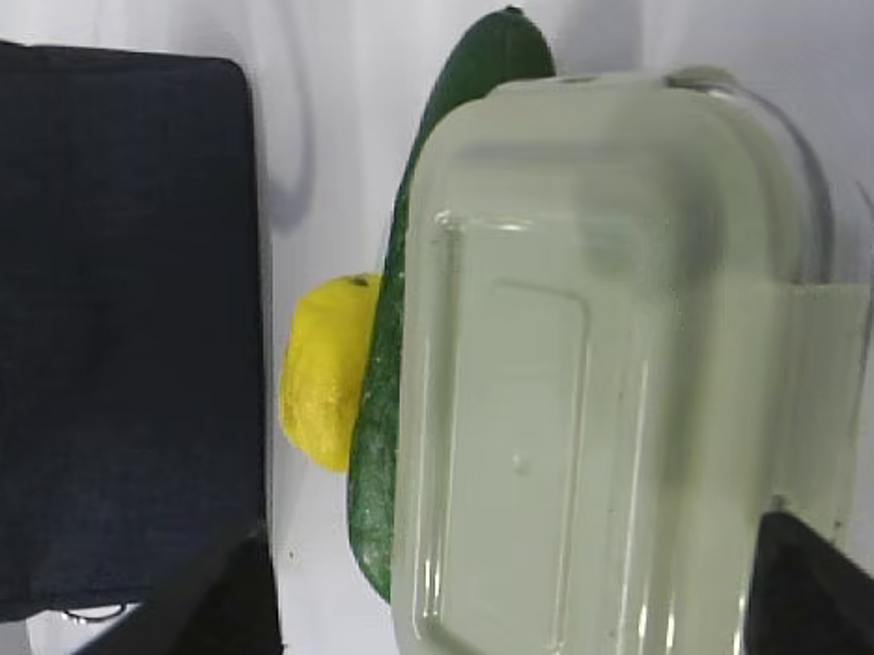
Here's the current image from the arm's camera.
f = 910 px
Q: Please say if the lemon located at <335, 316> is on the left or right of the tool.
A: Left.
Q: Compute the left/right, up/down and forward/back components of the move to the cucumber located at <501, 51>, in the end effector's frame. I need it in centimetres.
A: It's 0.2 cm to the right, 5.4 cm up and 14.6 cm forward in the gripper's frame.
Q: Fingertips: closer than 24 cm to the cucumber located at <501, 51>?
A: Yes
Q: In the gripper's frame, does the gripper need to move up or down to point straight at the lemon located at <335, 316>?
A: To aim directly at the lemon located at <335, 316>, the end effector must shift, in its own frame, down.
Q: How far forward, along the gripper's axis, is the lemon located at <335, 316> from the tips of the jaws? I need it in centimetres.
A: About 16.6 cm along the axis.
